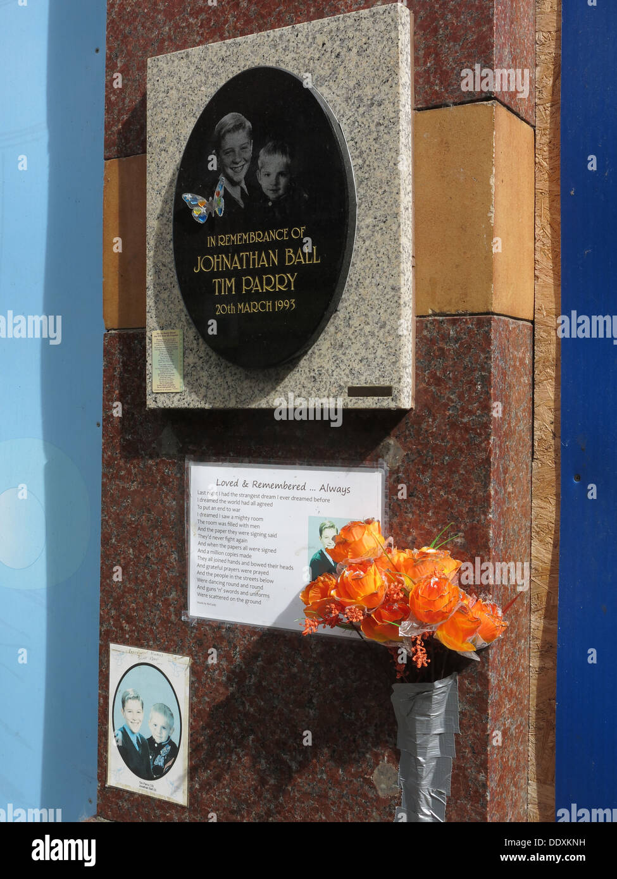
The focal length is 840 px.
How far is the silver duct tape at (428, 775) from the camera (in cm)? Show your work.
Edges: (398, 770), (451, 775)
True span ≈ 18.4 cm
Span in pixels = √((451 − 398)² + (775 − 770)²) = 53 px
Distance = focal length × true span / span in pixels = 840 × 18.4 / 53 = 291.6 cm
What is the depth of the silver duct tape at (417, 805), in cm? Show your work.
Edges: (396, 808), (445, 808)
True span ≈ 17.3 cm
Span in pixels = 445 − 396 = 49 px
Distance = focal length × true span / span in pixels = 840 × 17.3 / 49 = 296.6 cm
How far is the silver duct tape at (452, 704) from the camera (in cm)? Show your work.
Edges: (453, 675), (453, 733)
True span ≈ 20.4 cm
Span in pixels = 733 − 675 = 58 px
Distance = focal length × true span / span in pixels = 840 × 20.4 / 58 = 295.4 cm
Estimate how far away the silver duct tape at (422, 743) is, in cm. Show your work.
Edges: (397, 746), (454, 744)
True span ≈ 19.9 cm
Span in pixels = √((454 − 397)² + (746 − 744)²) = 57 px
Distance = focal length × true span / span in pixels = 840 × 19.9 / 57 = 293.3 cm
